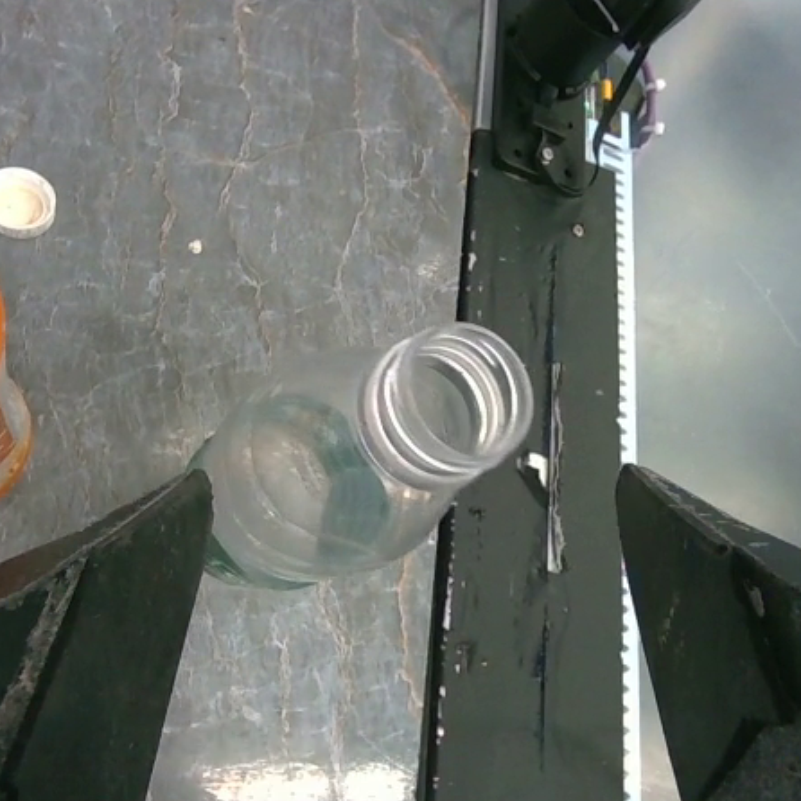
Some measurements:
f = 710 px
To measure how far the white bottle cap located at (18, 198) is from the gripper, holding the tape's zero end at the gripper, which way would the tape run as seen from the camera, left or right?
left
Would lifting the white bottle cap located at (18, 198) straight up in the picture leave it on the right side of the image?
no
